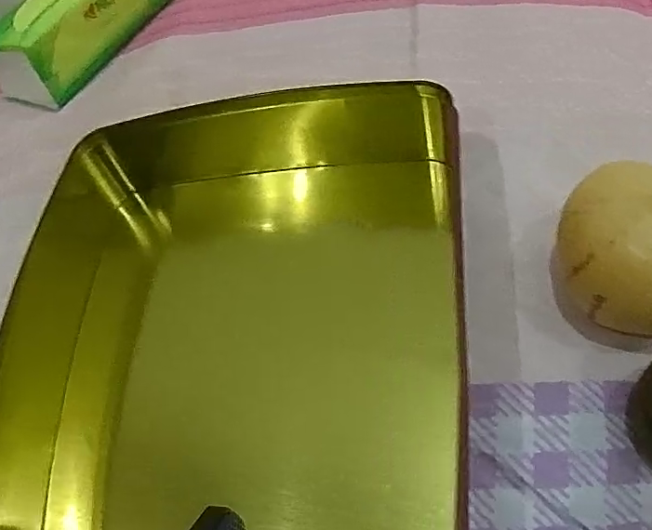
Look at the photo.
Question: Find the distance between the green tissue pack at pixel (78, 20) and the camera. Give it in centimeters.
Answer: Around 35.2 cm.

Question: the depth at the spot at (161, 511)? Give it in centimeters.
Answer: Depth: 20.0 cm.

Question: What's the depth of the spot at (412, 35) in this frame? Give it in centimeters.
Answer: 31.9 cm.

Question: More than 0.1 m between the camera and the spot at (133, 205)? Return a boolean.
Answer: True

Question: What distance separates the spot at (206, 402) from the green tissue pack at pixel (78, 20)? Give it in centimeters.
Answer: That's roughly 29.3 cm.

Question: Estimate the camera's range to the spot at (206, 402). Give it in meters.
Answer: About 0.220 m from the camera.

